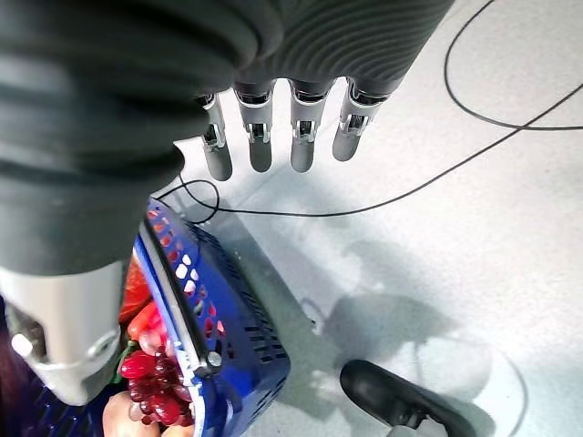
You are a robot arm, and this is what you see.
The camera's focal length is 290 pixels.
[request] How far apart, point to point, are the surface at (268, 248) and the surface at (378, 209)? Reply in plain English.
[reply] The surface at (268, 248) and the surface at (378, 209) sit about 257mm from each other.
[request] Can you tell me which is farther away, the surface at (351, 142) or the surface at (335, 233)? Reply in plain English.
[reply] Out of the surface at (351, 142) and the surface at (335, 233), the one further from the camera is the surface at (335, 233).
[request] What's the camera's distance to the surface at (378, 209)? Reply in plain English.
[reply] In camera coordinates, the surface at (378, 209) has a depth of 608mm.
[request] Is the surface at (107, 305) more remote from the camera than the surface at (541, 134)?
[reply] No.
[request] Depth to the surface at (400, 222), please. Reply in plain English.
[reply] The surface at (400, 222) lies at roughly 585mm from the camera.
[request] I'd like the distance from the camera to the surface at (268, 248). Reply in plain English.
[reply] The depth at the surface at (268, 248) is 676mm.
